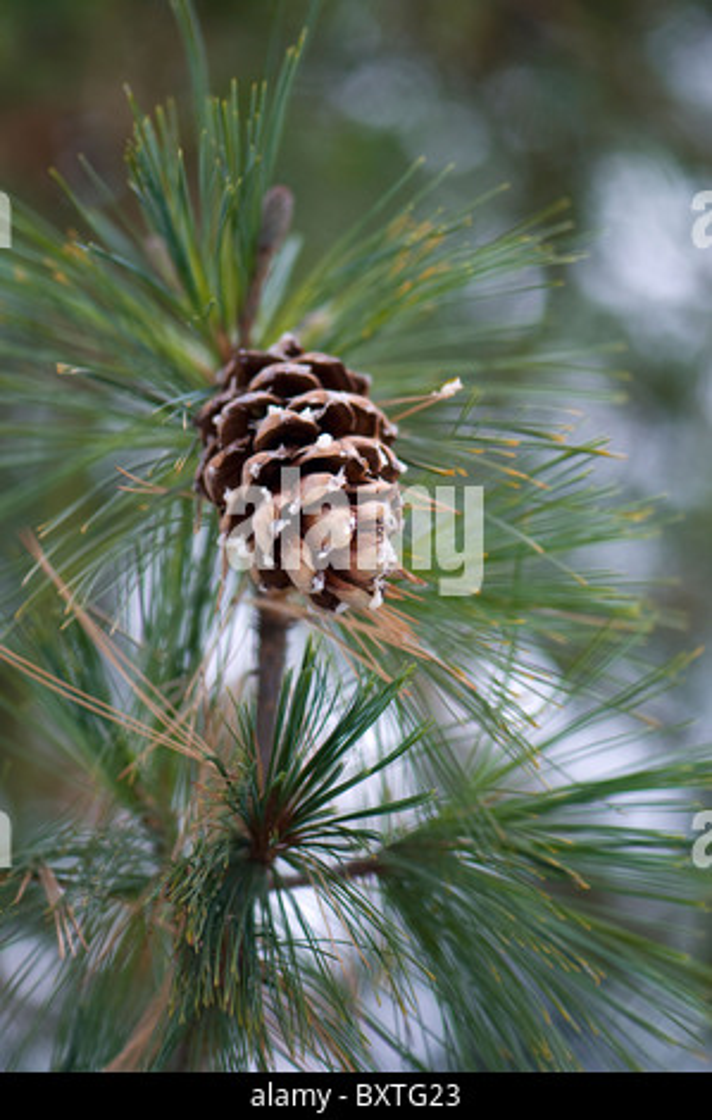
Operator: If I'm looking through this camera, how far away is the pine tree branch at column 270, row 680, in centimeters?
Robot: 52 centimeters
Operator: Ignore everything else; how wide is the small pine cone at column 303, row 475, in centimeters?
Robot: 5 centimeters
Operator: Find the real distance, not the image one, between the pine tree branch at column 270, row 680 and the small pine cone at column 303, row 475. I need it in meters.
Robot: 0.08 meters
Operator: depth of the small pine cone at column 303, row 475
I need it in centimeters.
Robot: 47 centimeters
